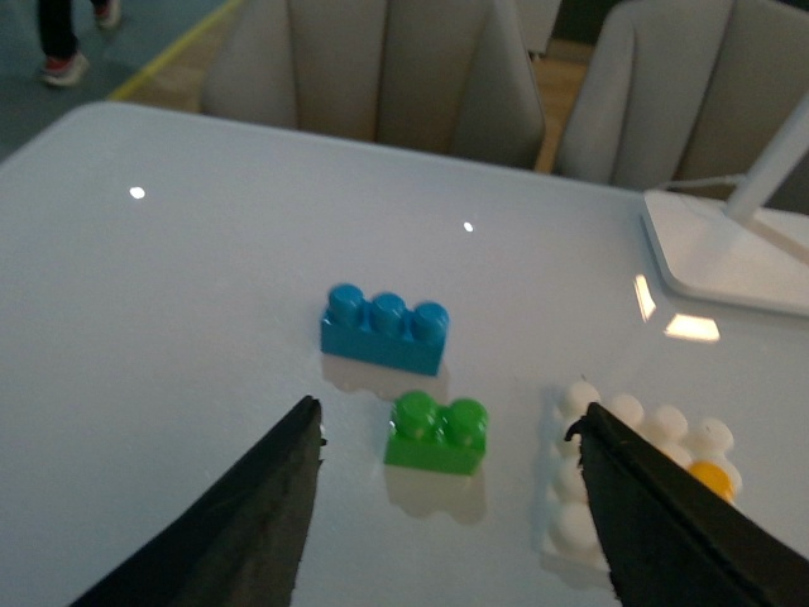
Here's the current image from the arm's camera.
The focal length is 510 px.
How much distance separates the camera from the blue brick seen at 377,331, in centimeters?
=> 37.3 centimeters
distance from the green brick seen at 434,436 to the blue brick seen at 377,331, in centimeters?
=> 9.3 centimeters
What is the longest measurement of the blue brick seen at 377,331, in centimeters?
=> 9.3 centimeters
